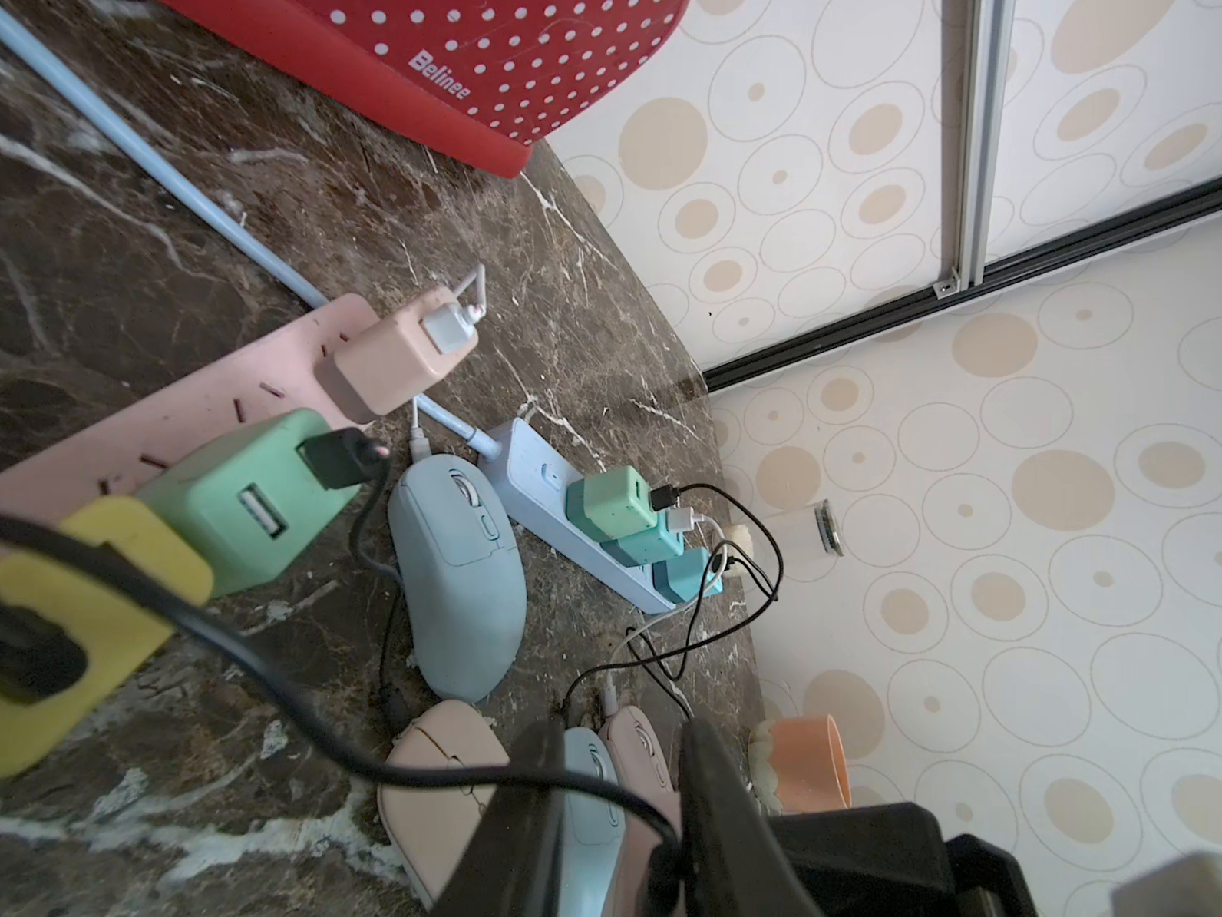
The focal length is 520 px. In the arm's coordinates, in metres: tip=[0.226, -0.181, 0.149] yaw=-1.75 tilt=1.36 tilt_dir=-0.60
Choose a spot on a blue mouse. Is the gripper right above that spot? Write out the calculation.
Blue mouse: at (447, 515)
Where the gripper would land: (184, 790)
Gap right in the image ≈ 0.048 m
Gap up in the image ≈ 0.102 m
Image right, in the arm's axes = (cos(yaw), sin(yaw)) = (cos(-1.75), sin(-1.75)) = (-0.178, -0.984)
Image up, in the arm's axes = (-sin(yaw), cos(yaw)) = (0.984, -0.178)
Move = gap right × image right + gap up × image up = 0.048 × (-0.178, -0.984) + 0.102 × (0.984, -0.178) = (0.092, -0.065) m
Goal = tip + move = (0.226, -0.181) + (0.092, -0.065) = (0.318, -0.246) m
Distance to move = √(0.092² + (-0.065)²) = 0.113 m
Lined up (within 0.02 m)? 0.113 ≥ 0.02, so no
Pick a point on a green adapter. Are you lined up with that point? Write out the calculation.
Green adapter: at (242, 499)
Where the gripper would land: (184, 790)
Gap right in the image ≈ -0.048 m (measured in the arm's xy plane; from this camera angle, the point appears right of the landing spot)
Gap up in the image ≈ 0.045 m
Image right, in the arm's axes = (cos(yaw), sin(yaw)) = (cos(-1.75), sin(-1.75)) = (-0.178, -0.984)
Image up, in the arm's axes = (-sin(yaw), cos(yaw)) = (0.984, -0.178)
Move = gap right × image right + gap up × image up = -0.048 × (-0.178, -0.984) + 0.045 × (0.984, -0.178) = (0.053, 0.039) m
Goal = tip + move = (0.226, -0.181) + (0.053, 0.039) = (0.279, -0.142) m
Distance to move = √(0.053² + 0.039²) = 0.066 m
Lined up (within 0.02 m)? 0.066 ≥ 0.02, so no
